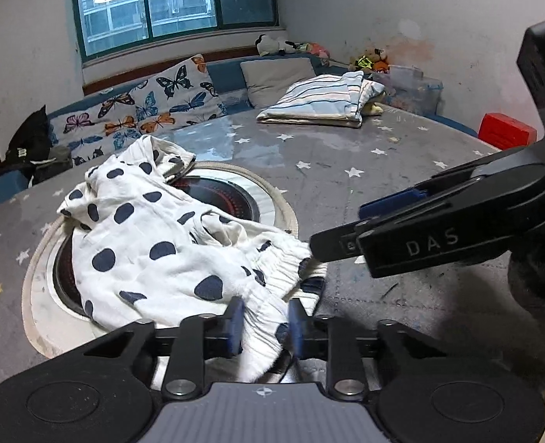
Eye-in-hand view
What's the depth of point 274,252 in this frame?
20.0 cm
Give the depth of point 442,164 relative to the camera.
37.1 cm
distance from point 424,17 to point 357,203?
195.1 cm
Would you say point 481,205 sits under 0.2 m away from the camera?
Yes
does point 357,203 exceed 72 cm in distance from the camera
No
